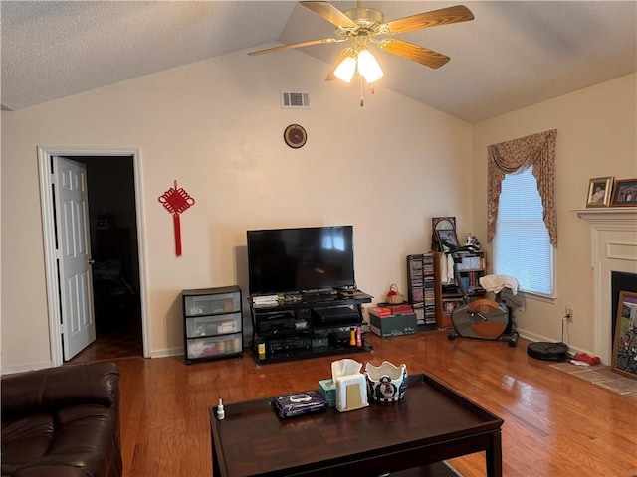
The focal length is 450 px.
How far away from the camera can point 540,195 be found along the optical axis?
4.45 meters

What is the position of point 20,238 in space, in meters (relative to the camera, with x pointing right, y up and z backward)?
(-2.73, 0.00, -4.13)

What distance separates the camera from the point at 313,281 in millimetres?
4609

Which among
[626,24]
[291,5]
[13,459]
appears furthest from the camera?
[291,5]

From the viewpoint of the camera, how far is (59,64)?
3467 mm

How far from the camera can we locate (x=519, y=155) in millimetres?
4668

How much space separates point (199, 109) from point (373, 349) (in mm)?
2995

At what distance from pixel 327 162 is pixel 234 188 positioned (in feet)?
3.51

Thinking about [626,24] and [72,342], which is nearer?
[626,24]

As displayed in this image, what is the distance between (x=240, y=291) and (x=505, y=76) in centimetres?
322

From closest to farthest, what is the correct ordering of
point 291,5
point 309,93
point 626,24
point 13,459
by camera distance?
point 13,459 < point 626,24 < point 291,5 < point 309,93

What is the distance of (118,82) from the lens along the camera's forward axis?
4.31 metres

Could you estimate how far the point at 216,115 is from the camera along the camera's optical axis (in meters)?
4.60

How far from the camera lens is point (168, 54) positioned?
4.07 m

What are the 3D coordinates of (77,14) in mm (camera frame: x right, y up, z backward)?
(-1524, 1417, -2854)

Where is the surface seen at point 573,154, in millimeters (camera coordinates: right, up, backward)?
(2324, 766, -4113)

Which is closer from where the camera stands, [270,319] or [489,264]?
[270,319]

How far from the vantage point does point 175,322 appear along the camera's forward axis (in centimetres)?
456

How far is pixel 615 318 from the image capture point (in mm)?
3779

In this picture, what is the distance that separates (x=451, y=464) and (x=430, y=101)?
395 cm

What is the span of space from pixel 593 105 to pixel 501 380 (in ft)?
8.12

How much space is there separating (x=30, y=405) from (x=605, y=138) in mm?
4430
